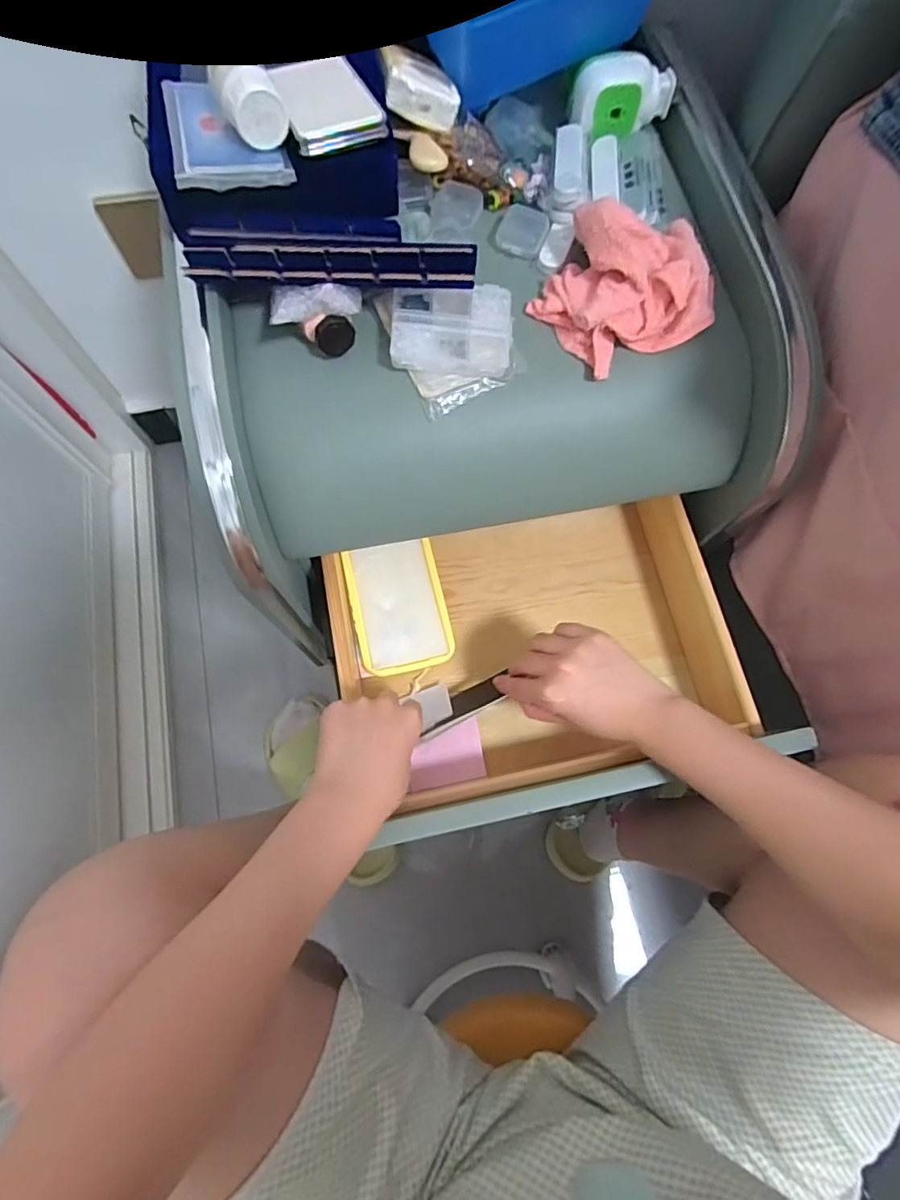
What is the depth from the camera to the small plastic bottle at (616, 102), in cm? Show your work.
Edges: (570, 96), (673, 96)
Physical size across the line of sight ≈ 8.0 cm
Size in pixels = 673 - 570 = 103 px
Focal length ≈ 550 px
Depth = focal length * physical size / size in pixels = 550 * 8.0 / 103 = 42.7 cm
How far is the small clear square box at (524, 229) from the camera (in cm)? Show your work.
Edges: (530, 206), (511, 256)
Physical size across the line of sight ≈ 4.0 cm
Size in pixels = sqrt((530 - 511)^2 + (256 - 206)^2) = 53 px
Depth = focal length * physical size / size in pixels = 550 * 4.0 / 53 = 41.5 cm
